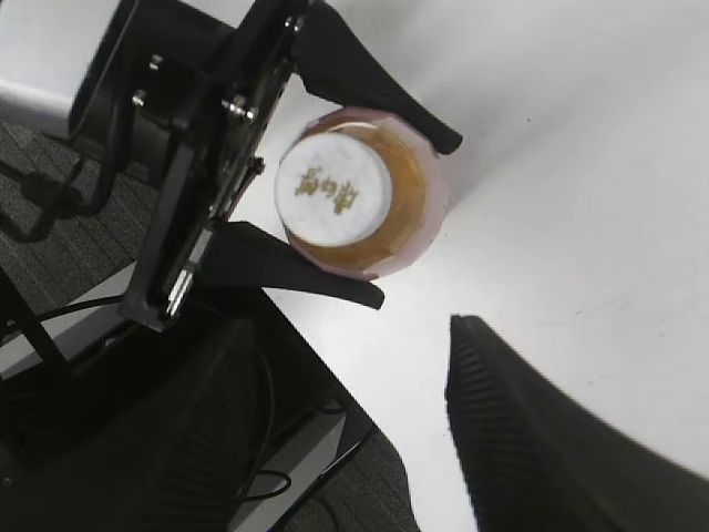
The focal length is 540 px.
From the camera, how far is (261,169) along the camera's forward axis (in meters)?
0.243

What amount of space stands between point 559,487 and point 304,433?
0.816m

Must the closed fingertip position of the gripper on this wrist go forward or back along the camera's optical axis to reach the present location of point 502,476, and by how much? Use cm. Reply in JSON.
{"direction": "back", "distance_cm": 3.5}

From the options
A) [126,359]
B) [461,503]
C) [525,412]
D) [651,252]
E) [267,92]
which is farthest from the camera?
[126,359]

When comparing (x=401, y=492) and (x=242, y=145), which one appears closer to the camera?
(x=242, y=145)

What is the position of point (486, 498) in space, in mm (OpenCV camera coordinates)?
(23, 44, 95)

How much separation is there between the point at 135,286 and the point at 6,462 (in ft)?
1.147

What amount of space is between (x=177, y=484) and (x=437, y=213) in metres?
0.138

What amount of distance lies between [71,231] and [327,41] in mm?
1159

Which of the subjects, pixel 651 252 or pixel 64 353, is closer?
pixel 651 252

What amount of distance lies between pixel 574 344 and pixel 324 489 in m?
0.895

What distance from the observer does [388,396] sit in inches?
14.68

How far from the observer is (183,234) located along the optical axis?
0.211 m

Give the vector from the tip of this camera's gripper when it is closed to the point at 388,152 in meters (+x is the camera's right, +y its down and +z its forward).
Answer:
(0.011, -0.056, 0.058)

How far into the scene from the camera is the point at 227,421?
0.324 feet

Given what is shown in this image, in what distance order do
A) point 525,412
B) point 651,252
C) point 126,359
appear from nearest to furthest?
point 525,412 < point 651,252 < point 126,359

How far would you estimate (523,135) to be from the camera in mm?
346

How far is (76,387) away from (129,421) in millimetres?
556

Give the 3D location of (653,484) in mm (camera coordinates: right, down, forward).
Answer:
(34, 28, 63)

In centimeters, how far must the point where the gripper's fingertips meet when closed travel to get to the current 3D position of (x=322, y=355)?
26.4

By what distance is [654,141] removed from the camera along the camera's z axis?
33.2 cm

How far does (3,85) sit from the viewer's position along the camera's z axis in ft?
0.412

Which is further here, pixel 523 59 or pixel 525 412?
pixel 523 59

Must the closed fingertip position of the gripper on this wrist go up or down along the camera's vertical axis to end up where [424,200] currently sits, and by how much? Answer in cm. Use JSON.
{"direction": "up", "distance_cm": 4.1}

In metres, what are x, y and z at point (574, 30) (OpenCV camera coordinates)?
(0.133, -0.132, 0.336)

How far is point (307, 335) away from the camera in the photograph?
14.96 inches

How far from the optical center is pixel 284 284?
204 mm
